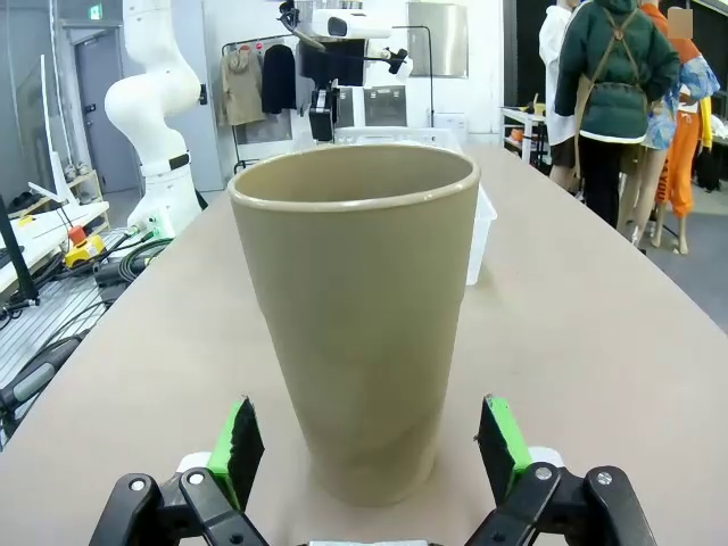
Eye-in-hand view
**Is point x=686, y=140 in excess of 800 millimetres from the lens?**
yep

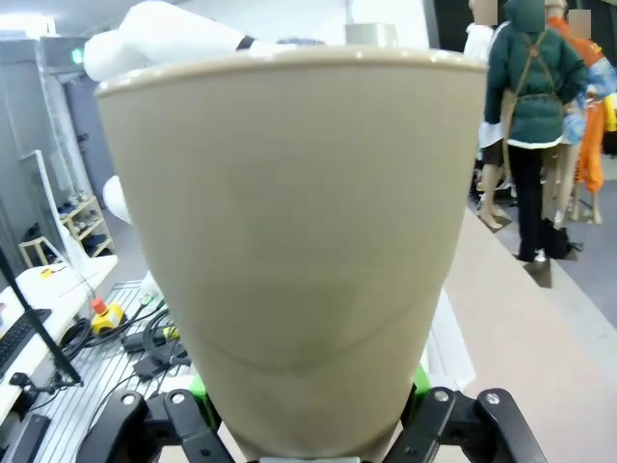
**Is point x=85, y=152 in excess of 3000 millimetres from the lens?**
yep

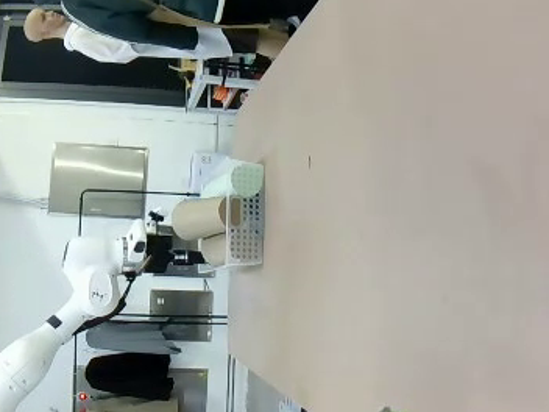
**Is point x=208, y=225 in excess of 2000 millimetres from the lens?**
nope

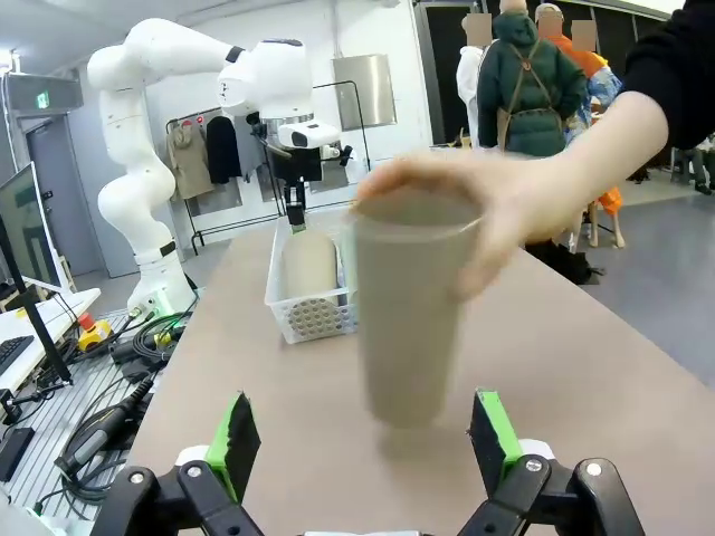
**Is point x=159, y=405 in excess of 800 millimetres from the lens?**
nope

